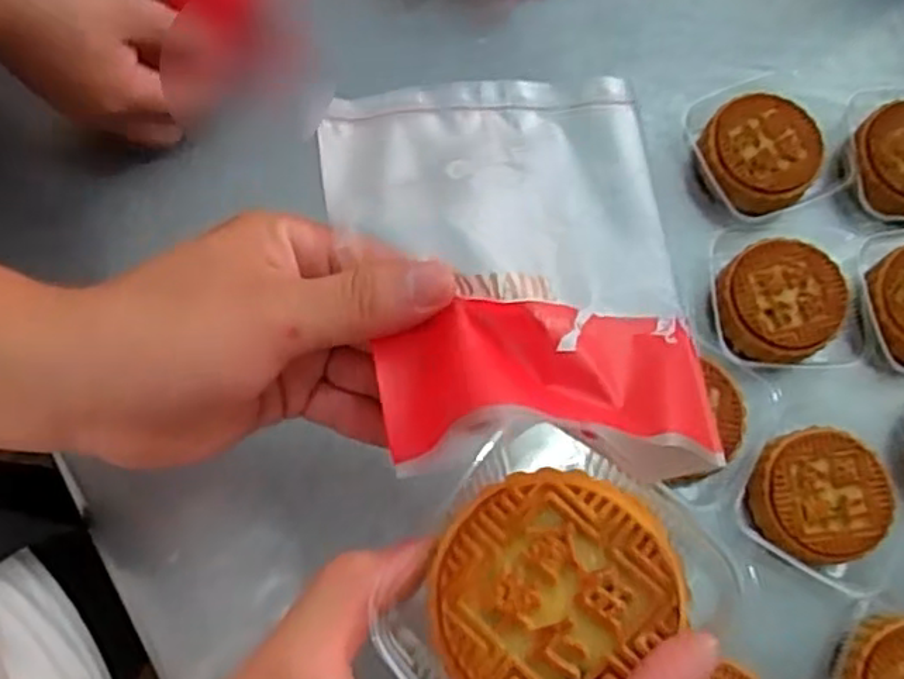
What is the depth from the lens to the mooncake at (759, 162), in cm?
48.2
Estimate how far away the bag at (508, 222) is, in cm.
25.8
